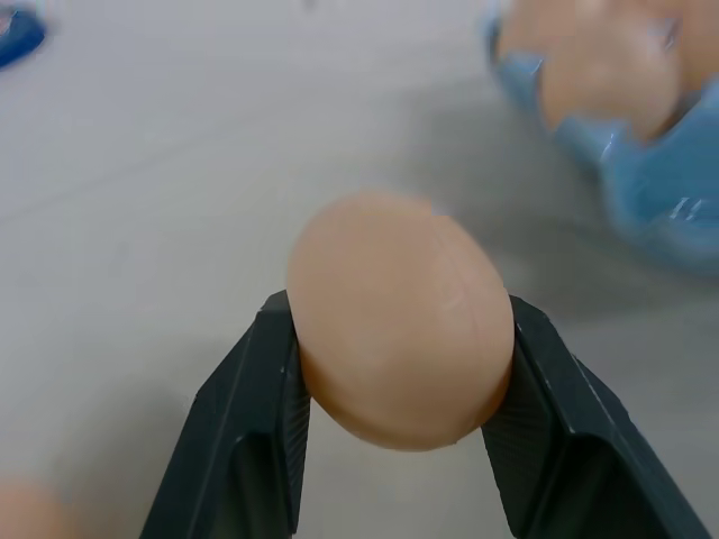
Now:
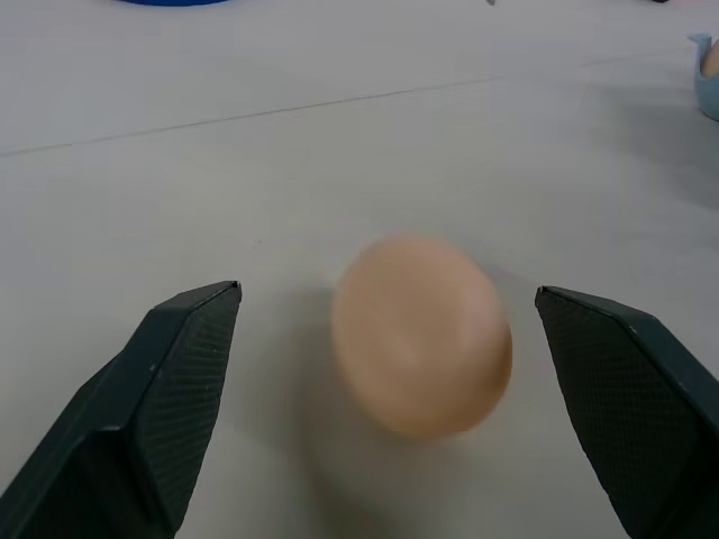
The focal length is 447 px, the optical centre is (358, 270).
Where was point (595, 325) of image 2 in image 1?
on the gripper
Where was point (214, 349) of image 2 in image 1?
on the gripper
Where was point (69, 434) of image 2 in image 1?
on the gripper
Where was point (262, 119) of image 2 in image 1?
[29, 237]
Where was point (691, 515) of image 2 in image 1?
on the gripper
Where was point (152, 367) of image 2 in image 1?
on the gripper
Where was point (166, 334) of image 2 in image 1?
on the gripper
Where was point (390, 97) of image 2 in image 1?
[180, 171]
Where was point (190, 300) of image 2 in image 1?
on the gripper
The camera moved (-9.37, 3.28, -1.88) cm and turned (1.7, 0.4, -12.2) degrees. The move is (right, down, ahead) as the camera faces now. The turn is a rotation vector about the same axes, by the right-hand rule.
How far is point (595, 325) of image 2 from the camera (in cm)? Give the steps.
Match in image 1: it moves with the camera, so can't triangulate
Estimated depth ≈ 7.8 cm
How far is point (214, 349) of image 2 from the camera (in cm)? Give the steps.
Match in image 1: it moves with the camera, so can't triangulate
Estimated depth ≈ 8.4 cm
